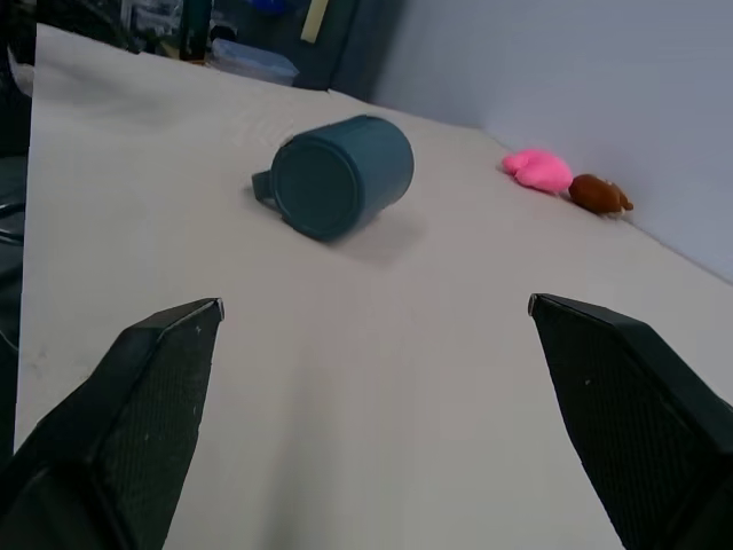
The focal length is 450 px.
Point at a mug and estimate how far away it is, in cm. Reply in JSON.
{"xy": [337, 174], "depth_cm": 29.7}
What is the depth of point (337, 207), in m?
0.307
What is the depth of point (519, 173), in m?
0.697
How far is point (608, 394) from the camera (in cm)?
7.3
